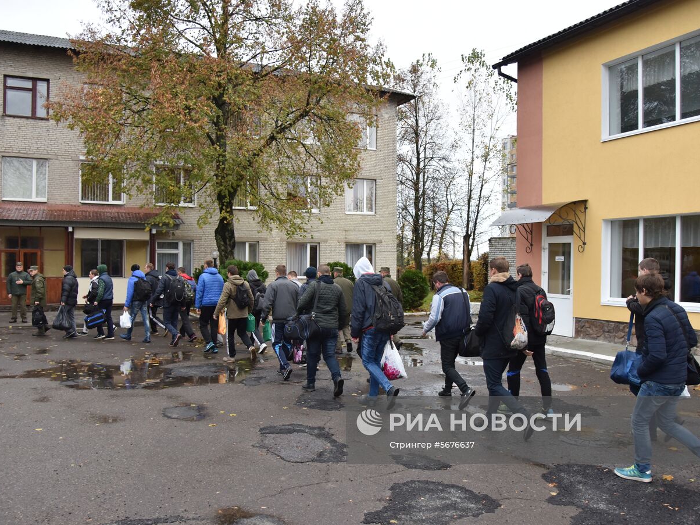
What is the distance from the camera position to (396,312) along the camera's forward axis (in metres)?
7.35

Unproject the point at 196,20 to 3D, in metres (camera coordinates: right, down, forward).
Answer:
(-4.93, -7.74, 19.47)

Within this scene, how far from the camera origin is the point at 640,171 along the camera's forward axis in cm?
1250

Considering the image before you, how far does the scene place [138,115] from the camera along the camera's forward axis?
1886cm

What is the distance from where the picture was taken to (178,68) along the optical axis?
18.0 meters

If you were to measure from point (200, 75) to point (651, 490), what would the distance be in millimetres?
16612

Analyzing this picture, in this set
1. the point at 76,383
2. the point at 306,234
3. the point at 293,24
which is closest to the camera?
the point at 76,383

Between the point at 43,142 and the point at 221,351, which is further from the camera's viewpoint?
the point at 43,142

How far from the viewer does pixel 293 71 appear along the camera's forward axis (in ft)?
65.4

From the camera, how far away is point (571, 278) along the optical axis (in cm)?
1409

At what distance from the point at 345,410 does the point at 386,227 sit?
22503mm

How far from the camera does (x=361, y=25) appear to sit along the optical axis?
19.7 metres

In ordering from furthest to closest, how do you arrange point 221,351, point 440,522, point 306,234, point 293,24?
1. point 306,234
2. point 293,24
3. point 221,351
4. point 440,522

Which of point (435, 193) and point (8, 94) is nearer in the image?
point (8, 94)

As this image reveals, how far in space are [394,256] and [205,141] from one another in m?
13.1

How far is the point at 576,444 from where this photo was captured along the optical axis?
19.9 ft

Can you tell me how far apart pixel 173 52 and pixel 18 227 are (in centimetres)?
980

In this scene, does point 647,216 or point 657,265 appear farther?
point 647,216

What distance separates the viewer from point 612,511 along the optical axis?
14.4ft

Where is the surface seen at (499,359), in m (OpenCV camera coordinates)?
(1.54, 1.00, 6.30)

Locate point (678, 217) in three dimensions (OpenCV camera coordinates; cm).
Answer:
(638, -87, 1189)

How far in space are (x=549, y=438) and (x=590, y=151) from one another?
29.9ft

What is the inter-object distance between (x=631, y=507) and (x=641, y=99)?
1051 cm
